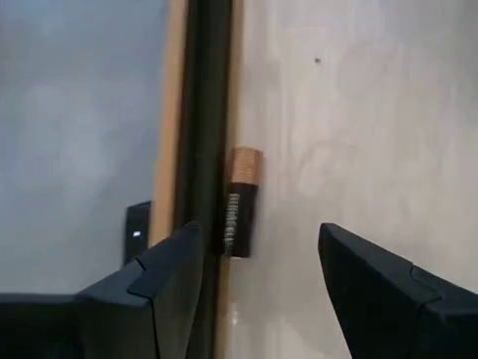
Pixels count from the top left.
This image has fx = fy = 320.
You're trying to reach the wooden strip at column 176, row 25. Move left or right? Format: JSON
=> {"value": "left"}
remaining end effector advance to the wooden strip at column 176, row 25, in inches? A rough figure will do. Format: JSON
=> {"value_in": 3}
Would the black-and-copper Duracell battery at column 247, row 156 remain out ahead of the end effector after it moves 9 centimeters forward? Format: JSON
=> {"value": false}
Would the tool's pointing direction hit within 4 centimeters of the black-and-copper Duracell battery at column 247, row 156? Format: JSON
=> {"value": true}
